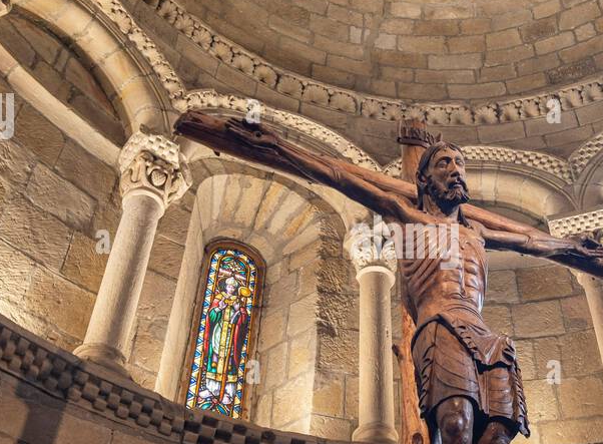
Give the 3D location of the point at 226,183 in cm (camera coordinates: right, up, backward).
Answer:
(-71, 36, -874)

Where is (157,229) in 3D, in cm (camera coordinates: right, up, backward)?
(-124, -7, -785)

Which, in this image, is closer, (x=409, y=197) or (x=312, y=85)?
(x=409, y=197)

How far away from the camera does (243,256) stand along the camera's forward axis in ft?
28.7

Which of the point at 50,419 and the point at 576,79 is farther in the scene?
the point at 576,79

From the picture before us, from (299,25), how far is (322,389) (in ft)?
16.1

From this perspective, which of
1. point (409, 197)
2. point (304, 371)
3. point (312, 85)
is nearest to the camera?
point (409, 197)

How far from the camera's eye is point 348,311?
7.95 meters

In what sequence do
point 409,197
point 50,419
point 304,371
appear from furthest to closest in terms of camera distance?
point 304,371 > point 50,419 > point 409,197

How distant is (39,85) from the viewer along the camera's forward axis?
7887 mm

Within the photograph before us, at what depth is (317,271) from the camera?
8.18 m

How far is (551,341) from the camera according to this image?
25.3ft

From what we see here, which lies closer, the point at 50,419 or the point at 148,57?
the point at 50,419

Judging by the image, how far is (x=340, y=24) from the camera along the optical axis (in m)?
10.7

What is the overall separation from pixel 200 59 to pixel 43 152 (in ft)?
7.27

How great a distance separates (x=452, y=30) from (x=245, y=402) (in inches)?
223

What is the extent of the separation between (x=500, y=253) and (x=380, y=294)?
68.1 inches

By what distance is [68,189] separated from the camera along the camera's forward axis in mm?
7642

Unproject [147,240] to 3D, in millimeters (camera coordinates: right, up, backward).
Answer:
(-1201, -153, -7134)

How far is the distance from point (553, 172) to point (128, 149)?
405 cm

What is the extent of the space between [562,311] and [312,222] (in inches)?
101

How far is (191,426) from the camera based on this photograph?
580 centimetres

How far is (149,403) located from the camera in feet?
18.8
